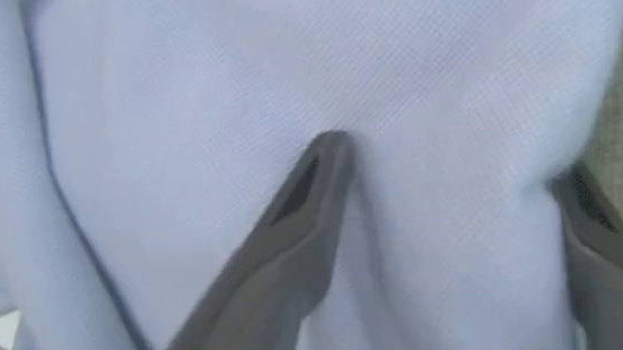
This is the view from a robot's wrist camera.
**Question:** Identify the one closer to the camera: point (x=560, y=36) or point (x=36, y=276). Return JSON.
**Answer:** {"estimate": "point (x=560, y=36)"}

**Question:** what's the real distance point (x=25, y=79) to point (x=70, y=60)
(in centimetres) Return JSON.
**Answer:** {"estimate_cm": 1.6}

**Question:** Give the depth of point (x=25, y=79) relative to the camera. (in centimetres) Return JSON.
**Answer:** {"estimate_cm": 17.2}

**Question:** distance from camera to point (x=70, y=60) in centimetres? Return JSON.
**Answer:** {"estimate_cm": 16.6}

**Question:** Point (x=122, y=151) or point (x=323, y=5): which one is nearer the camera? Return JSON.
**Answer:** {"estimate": "point (x=323, y=5)"}

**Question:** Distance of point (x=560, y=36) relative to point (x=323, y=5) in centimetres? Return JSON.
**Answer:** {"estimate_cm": 5.0}

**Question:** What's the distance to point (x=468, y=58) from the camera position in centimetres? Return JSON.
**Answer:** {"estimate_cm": 9.4}

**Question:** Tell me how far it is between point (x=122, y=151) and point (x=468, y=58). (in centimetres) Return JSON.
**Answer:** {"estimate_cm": 9.2}

